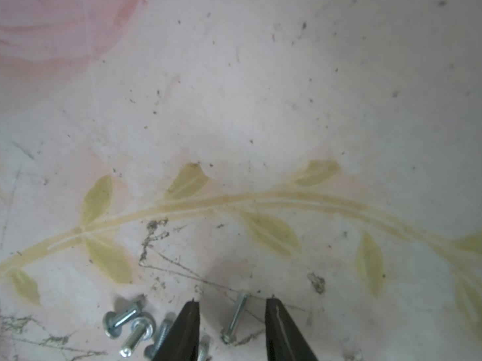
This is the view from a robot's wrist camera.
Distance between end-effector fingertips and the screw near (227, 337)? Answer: Roughly 18 millimeters
